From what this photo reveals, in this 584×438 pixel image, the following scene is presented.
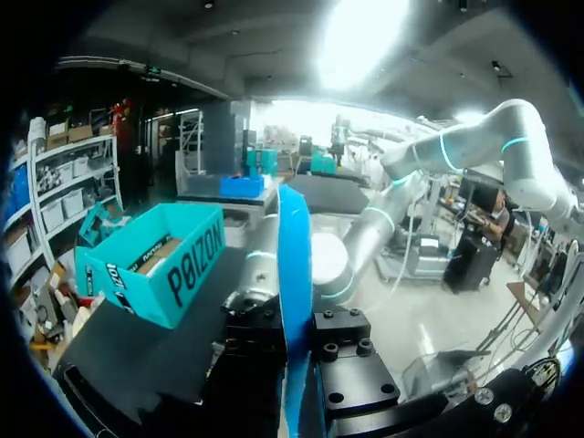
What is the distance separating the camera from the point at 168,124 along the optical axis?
3.353 meters

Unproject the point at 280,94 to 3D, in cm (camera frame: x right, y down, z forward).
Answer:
(-50.1, -382.2, 469.4)

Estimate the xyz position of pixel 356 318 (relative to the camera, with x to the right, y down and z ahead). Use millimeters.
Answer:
(27, 43, 79)

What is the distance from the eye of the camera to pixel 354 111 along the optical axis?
4.725 meters

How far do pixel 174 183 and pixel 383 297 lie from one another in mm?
4627

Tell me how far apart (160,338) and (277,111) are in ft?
19.655

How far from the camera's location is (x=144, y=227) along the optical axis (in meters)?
0.526

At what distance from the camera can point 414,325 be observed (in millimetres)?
1171

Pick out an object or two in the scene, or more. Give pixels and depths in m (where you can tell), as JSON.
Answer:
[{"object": "shoebox", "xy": [160, 265]}, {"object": "blue insole", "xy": [294, 275], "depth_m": 0.082}]

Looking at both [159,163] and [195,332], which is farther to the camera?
[159,163]

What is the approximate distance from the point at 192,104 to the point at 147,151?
200.3cm

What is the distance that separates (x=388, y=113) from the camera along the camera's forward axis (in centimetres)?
448.9

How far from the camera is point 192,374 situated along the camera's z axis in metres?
0.242

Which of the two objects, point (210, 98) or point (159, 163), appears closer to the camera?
point (159, 163)

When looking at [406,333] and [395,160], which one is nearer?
[395,160]

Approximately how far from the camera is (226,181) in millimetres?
1380

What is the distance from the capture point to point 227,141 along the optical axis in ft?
4.956

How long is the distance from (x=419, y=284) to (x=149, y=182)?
478.4 cm
